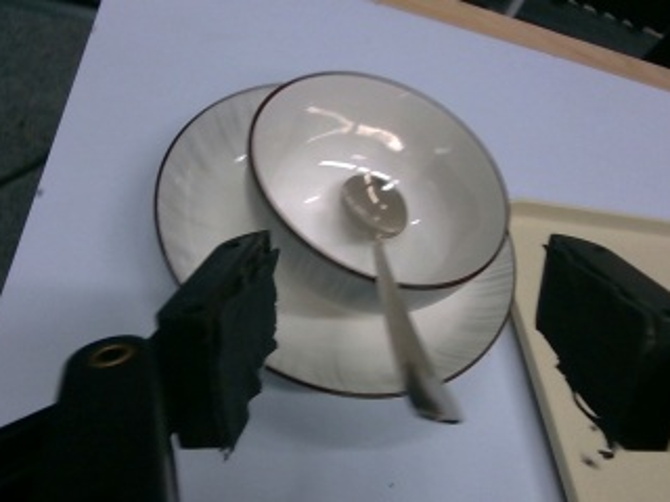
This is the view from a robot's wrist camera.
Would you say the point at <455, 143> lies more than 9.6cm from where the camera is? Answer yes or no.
yes

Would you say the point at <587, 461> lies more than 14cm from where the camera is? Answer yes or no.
yes

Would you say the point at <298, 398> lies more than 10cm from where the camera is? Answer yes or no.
yes

